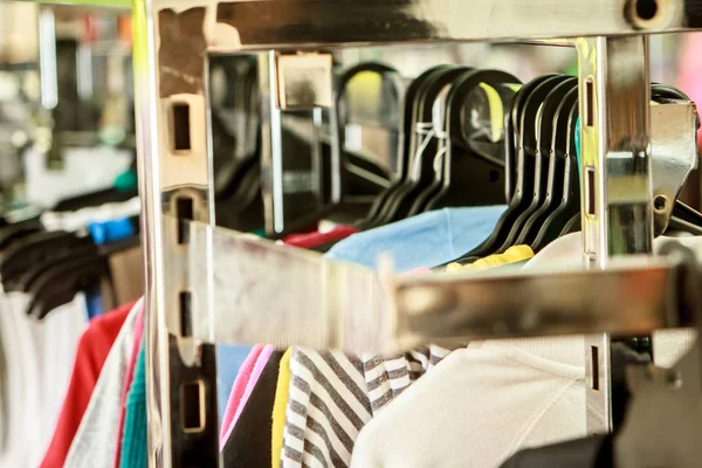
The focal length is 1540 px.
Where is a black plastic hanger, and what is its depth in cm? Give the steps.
Location: (522, 169)
Endpoints: (491, 253), (541, 77)
Span in the image = √((541 − 491)² + (253 − 77)²) = 183 px
Actual span ≈ 19.4 cm
Distance from the camera = focal length × actual span ÷ span in the image = 1540 × 19.4 ÷ 183 = 163.3 cm
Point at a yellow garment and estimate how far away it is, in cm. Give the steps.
Location: (494, 260)
Endpoints: (446, 270), (532, 250)
Span in the image = √((532 − 446)² + (270 − 250)²) = 88 px
Actual span ≈ 8.7 cm
Distance from the camera = focal length × actual span ÷ span in the image = 1540 × 8.7 ÷ 88 = 152.2 cm
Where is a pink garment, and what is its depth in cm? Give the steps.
Location: (247, 391)
Endpoints: (220, 449), (269, 345)
Span in the image = √((269 − 220)² + (449 − 345)²) = 115 px
Actual span ≈ 11.1 cm
Distance from the camera = focal length × actual span ÷ span in the image = 1540 × 11.1 ÷ 115 = 148.6 cm
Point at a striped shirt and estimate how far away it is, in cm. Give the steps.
Location: (397, 372)
Endpoints: (367, 391), (444, 348)
Span in the image = √((444 − 367)² + (391 − 348)²) = 88 px
Actual span ≈ 8.4 cm
Distance from the camera = focal length × actual span ÷ span in the image = 1540 × 8.4 ÷ 88 = 147.0 cm
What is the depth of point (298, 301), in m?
1.09
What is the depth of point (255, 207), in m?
2.47
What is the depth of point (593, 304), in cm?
103.1
